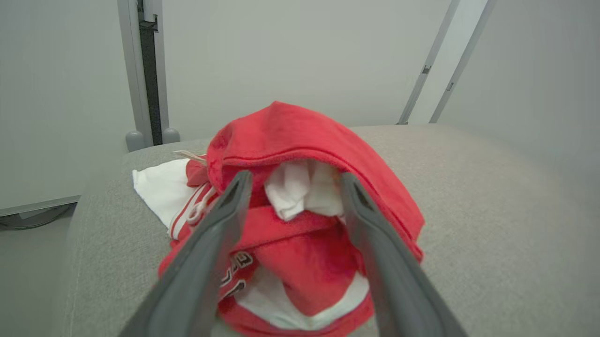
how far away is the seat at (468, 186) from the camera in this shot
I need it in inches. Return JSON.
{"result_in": 13.5}
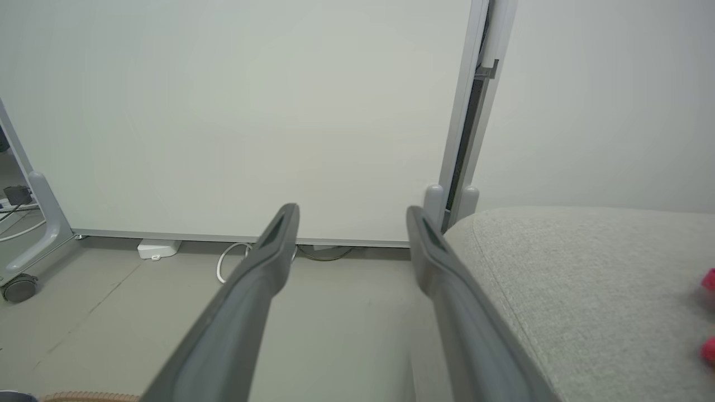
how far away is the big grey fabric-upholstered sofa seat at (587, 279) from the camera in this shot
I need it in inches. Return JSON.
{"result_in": 8.3}
